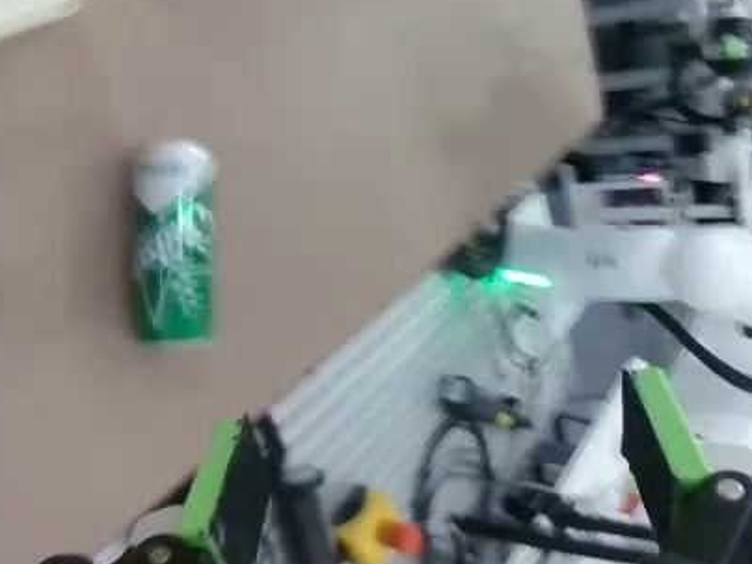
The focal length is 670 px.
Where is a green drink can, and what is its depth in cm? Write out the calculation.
Position in the image: (174, 172)
Endpoints: (174, 142), (174, 343)
Size in the image = 343 - 142 = 201 px
Actual size ~ 13.1 cm
Distance from the camera = focal length * actual size / size in the image = 670 * 13.1 / 201 = 43.7 cm
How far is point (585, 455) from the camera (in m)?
1.119
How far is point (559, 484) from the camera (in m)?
1.054
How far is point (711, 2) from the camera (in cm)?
239.3
